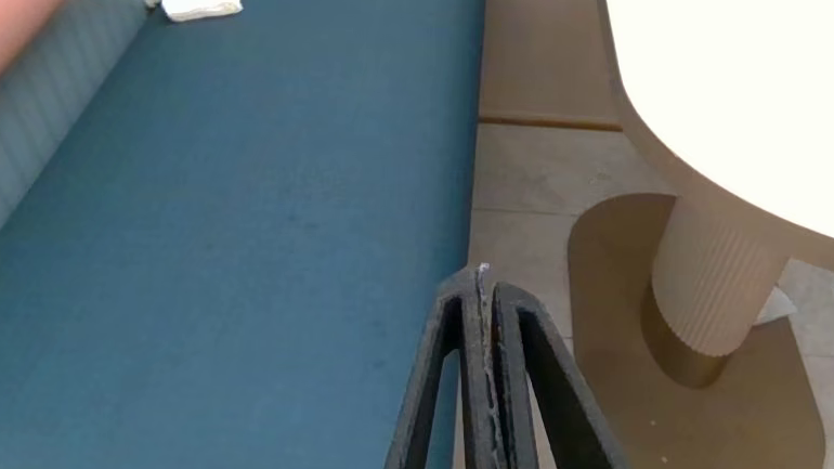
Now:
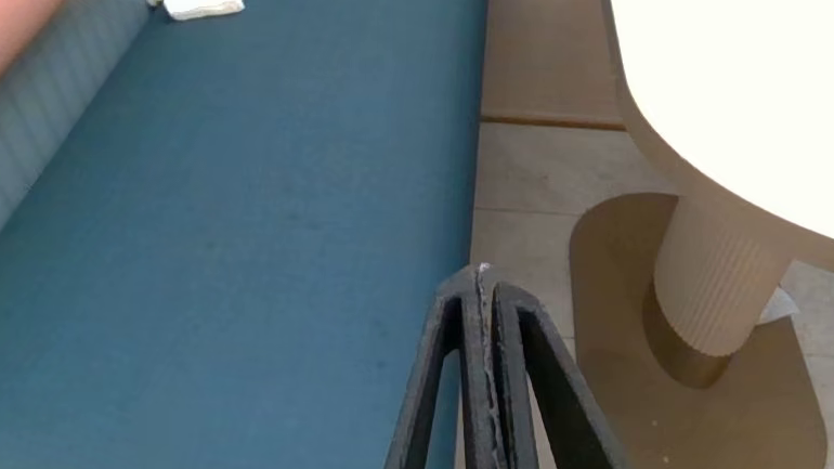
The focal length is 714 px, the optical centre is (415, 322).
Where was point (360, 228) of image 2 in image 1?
[358, 228]
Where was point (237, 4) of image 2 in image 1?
[235, 6]
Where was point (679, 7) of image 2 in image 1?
[675, 7]
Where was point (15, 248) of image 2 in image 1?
[13, 249]
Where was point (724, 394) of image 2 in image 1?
[722, 394]
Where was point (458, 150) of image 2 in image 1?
[456, 150]
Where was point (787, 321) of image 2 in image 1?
[785, 320]
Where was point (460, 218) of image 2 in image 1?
[458, 218]
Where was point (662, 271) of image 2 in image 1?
[660, 271]
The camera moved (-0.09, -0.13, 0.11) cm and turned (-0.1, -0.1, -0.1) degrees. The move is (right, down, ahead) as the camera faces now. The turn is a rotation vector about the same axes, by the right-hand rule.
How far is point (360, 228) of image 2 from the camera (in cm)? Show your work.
Same point in image 1: (358, 228)
Lens distortion: small
Without the rotation = (358, 228) rotated by (0.1, 0.1, 0.1) degrees = (359, 227)
Disparity in x = 359 - 360 = -1 px, too small to triangulate
Depth ~ 77.8 cm
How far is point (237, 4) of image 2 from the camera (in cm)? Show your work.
Same point in image 1: (235, 6)
Lens distortion: small
Without the rotation = (235, 6) rotated by (0.1, 0.1, 0.1) degrees = (237, 4)
Disparity in x = 237 - 237 = 0 px, too small to triangulate
Depth ~ 111.5 cm
